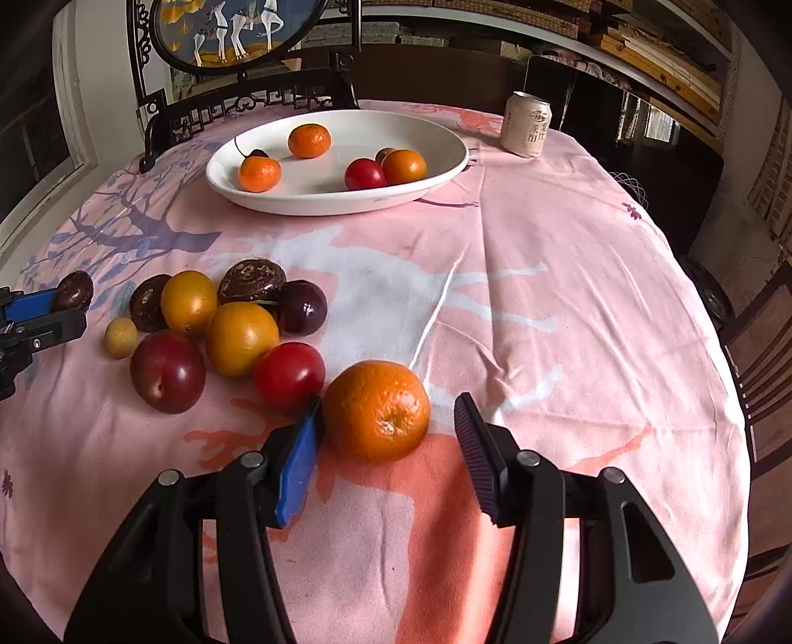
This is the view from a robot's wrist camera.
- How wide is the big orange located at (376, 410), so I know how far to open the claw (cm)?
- About 4.1 centimetres.
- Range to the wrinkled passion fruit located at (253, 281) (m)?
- Roughly 0.152 metres from the viewpoint.
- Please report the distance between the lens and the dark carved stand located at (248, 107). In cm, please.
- Roughly 38.7 centimetres from the viewpoint.
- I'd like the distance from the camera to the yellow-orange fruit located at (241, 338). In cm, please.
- Approximately 12.2 centimetres.
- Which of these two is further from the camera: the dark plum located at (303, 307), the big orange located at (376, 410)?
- The dark plum, by depth.
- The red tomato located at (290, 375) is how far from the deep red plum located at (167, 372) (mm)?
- roughly 58 millimetres
